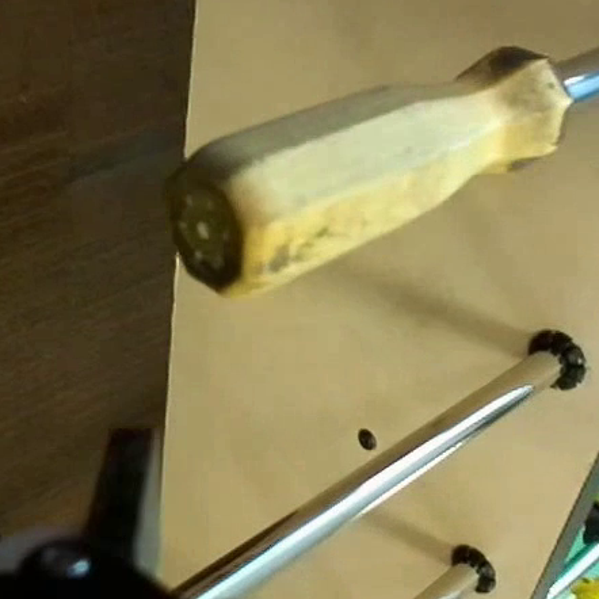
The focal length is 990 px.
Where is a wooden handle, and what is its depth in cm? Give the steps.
Location: (323, 178)
Opposite edges: (343, 99), (394, 228)
Size in the image = sqrt((394 - 343)^2 + (228 - 99)^2) = 139 px
True size ≈ 3.4 cm
Depth = focal length * true size / size in the image = 990 * 3.4 / 139 = 24.2 cm
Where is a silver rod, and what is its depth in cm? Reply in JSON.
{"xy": [245, 567], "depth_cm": 35.4}
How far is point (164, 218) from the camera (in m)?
1.498
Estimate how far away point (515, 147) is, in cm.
27.3
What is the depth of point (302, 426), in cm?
60.9
